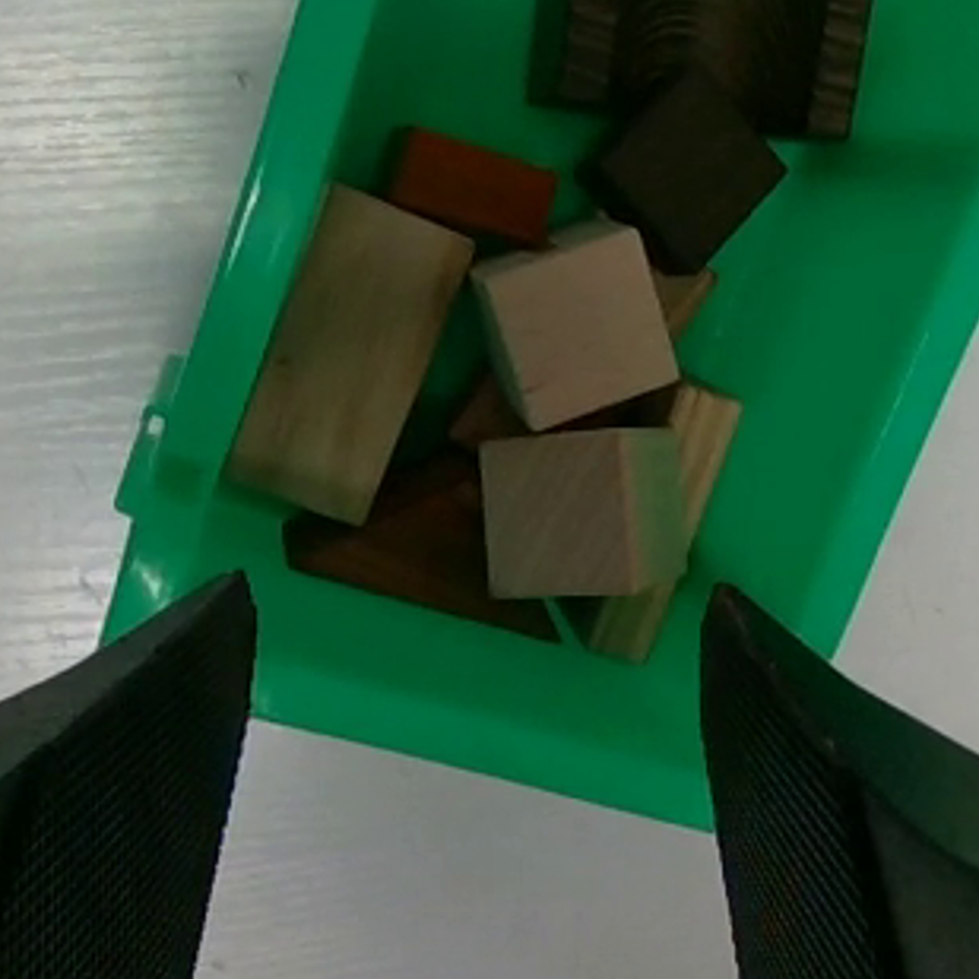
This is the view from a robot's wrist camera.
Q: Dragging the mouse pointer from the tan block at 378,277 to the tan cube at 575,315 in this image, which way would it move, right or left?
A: right
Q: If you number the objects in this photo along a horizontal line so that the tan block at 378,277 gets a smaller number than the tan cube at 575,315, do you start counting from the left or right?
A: left
